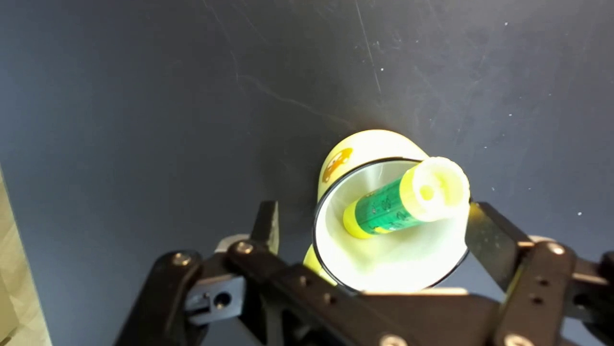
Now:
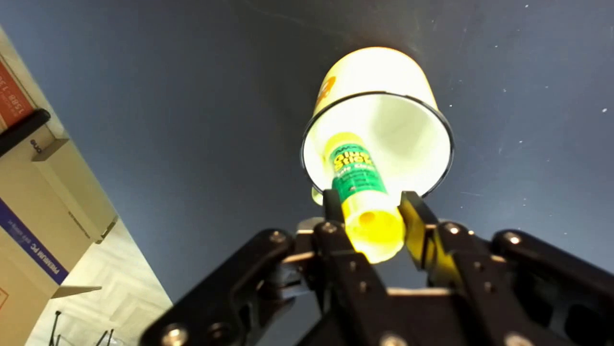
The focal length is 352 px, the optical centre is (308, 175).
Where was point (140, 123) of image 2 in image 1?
[107, 198]
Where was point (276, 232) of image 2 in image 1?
on the gripper
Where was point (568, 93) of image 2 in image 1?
[549, 195]
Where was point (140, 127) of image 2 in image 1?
[106, 203]
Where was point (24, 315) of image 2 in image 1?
out of view
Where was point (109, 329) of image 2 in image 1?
out of view
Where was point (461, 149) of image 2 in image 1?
hidden
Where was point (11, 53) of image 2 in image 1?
out of view
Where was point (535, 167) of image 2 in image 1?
hidden
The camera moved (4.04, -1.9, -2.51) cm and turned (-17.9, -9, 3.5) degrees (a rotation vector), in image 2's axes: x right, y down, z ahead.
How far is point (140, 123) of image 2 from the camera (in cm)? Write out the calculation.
Same point in image 1: (107, 198)
Lens distortion: small
With the camera's turn undone = (107, 198) rotated by (17.9, 9, -3.5) degrees = (170, 99)
Shift in x = 170 - 140 = 30 px
Pixels from centre = 170 - 308 = -138 px
Depth = (focal length · move right - pixels from centre · move ahead) / shift = (352 · 4.04 - (-138) · (-2.51)) / 30 = (1422.08 - 346.38) / 30 = 1075.7 / 30 = 35.9 cm
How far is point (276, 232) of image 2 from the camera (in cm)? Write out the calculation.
Same point in image 1: it moves with the camera, so can't triangulate
Estimated depth ≈ 12.0 cm
